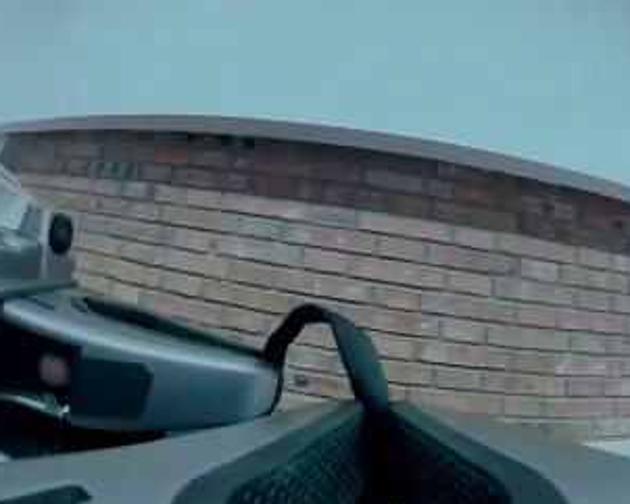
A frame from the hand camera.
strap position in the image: 376,459
